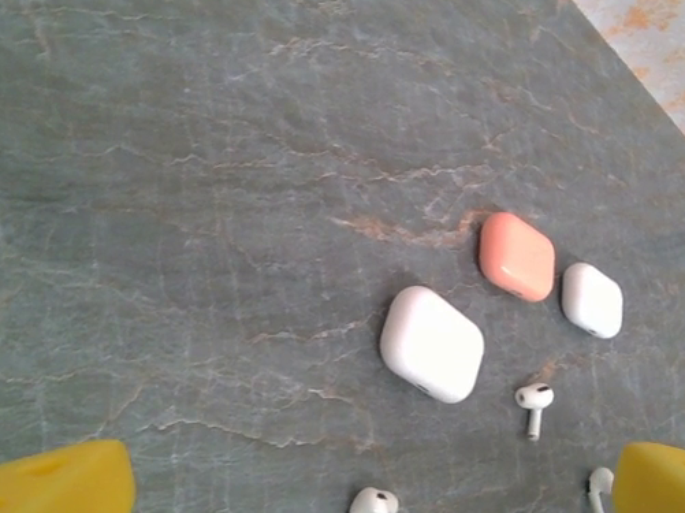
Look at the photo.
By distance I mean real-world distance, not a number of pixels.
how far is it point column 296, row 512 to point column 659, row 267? Just about 43.2 centimeters.
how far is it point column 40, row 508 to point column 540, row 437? Just about 31.1 centimeters.
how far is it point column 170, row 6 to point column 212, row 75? Just about 3.1 centimeters.
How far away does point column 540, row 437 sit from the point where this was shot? Looks like 32.2 centimeters.
